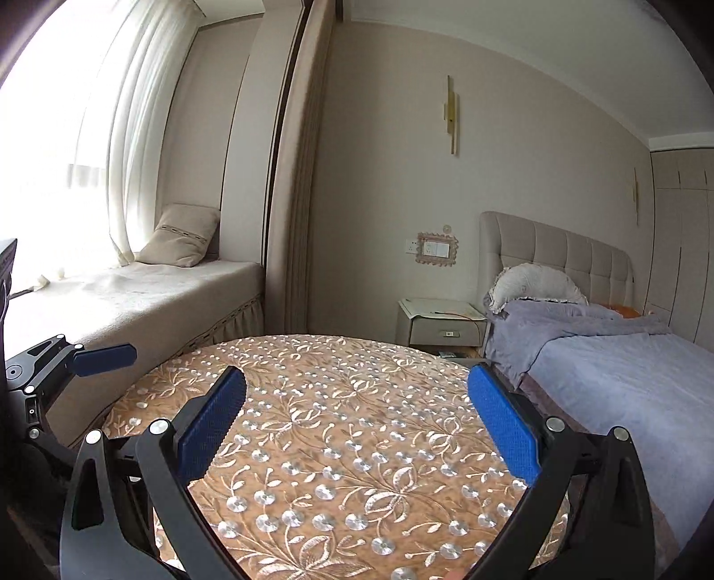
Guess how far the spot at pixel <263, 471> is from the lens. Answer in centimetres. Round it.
28
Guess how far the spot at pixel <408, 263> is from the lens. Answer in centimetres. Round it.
169
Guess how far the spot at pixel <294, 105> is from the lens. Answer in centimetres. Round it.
102
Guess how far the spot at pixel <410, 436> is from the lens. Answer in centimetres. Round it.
38
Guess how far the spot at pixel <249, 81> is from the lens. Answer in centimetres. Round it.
104
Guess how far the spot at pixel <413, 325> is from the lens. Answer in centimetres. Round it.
139
